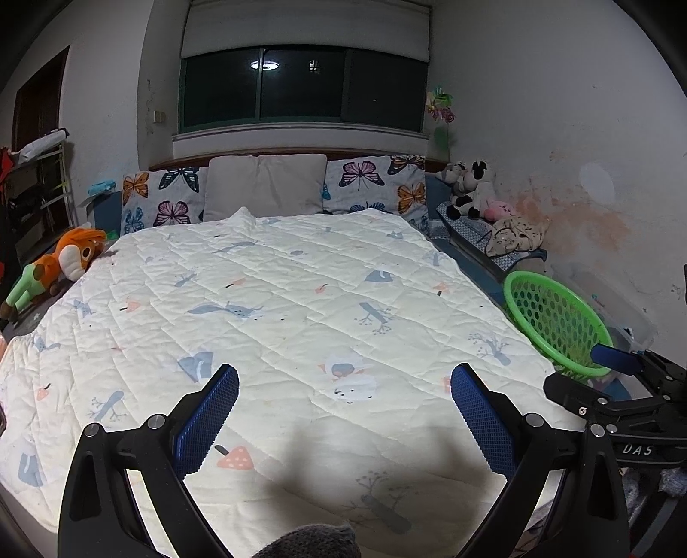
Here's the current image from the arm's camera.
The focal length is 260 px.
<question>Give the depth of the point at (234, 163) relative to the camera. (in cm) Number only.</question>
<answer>109.5</answer>
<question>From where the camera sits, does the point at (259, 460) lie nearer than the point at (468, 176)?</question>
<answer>yes</answer>
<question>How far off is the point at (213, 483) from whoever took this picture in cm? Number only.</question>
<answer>14.0</answer>
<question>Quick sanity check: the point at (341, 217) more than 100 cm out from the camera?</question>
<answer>no</answer>
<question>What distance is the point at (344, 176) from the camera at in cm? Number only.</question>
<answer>117.7</answer>
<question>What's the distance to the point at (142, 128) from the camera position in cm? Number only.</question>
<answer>102.9</answer>
